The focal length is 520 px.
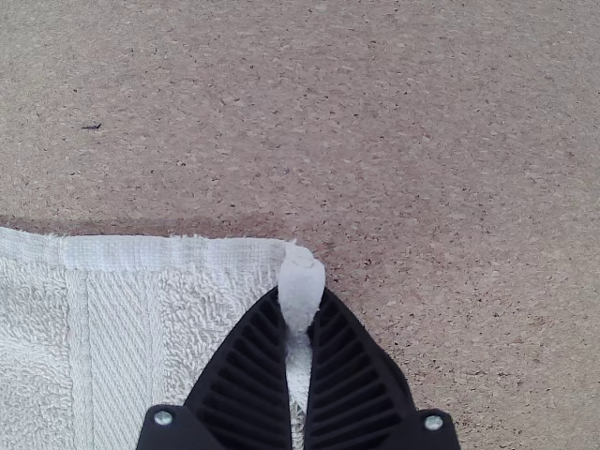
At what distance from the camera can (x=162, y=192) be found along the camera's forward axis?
0.13 meters

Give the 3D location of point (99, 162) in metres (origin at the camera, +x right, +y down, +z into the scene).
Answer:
(-0.055, -0.020, 0.127)

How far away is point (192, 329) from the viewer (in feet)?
0.41

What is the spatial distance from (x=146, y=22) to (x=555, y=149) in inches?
4.71

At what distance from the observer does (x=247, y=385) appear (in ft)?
0.35

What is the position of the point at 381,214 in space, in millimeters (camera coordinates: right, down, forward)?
(18, -5, 127)

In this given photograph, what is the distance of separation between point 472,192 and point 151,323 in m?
0.09

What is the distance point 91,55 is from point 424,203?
0.331ft

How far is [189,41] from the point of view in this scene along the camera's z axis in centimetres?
12.7

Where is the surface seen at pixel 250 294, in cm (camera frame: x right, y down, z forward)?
(-1.4, 1.4, 12.7)

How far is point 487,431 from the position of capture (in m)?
0.13

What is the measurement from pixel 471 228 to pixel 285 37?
6.9 cm

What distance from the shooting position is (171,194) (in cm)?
12.7

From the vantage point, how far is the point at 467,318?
12.7cm

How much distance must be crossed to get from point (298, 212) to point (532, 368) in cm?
7.8

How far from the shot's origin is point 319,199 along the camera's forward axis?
0.417 feet

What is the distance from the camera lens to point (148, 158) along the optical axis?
12.7cm

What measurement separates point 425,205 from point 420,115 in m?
0.02
